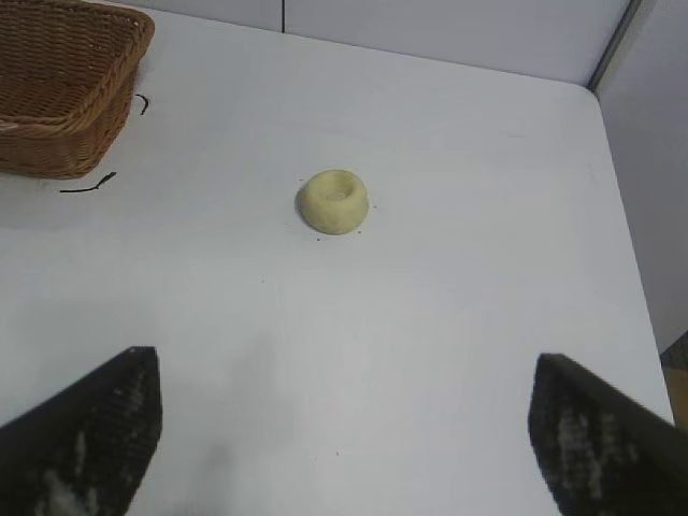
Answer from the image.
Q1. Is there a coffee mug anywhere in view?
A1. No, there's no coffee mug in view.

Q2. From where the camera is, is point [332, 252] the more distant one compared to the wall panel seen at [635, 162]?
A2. no

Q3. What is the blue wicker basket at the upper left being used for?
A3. The wicker basket is brown, not blue, and what it's used for isn't clear from the photo.

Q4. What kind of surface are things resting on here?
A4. They are resting on a plain white tabletop.

